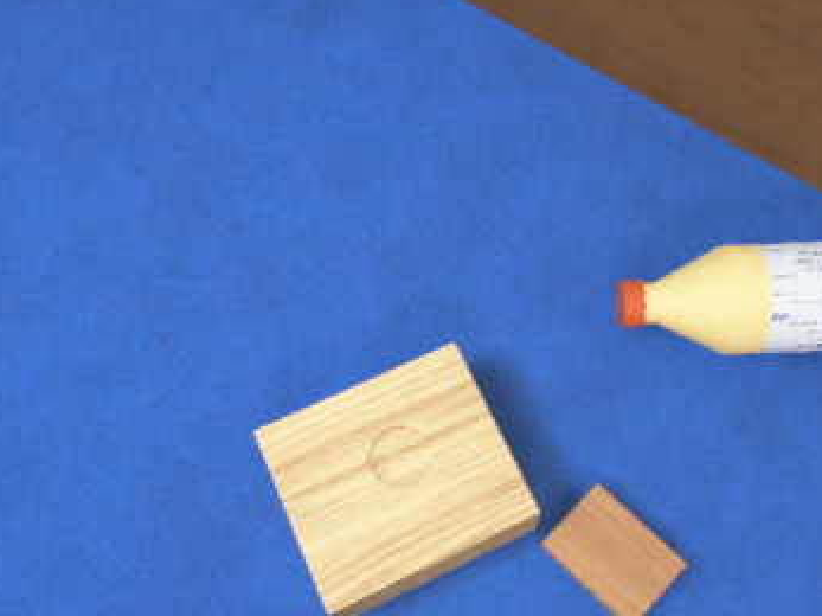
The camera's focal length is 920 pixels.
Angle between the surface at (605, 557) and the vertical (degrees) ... 90
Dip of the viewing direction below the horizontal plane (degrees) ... 66
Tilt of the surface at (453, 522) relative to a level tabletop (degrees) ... 0
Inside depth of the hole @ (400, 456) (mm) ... 5
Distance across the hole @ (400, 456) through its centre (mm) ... 37
